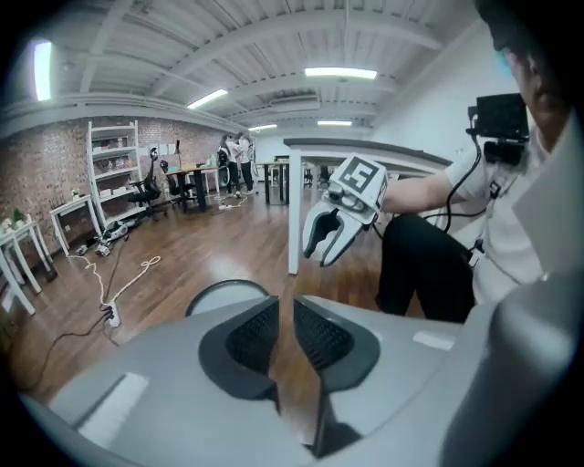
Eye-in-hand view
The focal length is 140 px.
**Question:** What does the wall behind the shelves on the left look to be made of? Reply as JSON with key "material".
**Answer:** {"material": "brick"}

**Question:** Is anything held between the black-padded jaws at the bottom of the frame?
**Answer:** No, nothing

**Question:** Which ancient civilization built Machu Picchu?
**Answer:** The Inca

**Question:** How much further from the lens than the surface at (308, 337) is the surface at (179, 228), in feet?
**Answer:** 4.5

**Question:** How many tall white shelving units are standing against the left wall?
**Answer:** One

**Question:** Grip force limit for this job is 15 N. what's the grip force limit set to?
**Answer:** 15 N

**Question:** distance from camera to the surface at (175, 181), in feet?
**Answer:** 7.9

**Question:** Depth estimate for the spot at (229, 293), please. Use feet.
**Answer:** 1.3

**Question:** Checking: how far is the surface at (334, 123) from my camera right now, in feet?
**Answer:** 12.9

